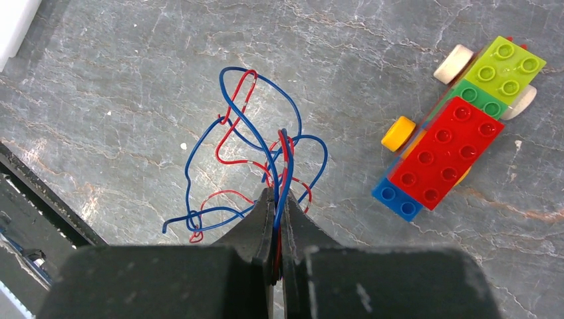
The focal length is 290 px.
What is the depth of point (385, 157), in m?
0.243
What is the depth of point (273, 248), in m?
0.083
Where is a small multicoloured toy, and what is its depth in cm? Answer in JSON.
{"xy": [439, 146], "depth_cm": 17.2}
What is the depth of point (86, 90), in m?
0.317
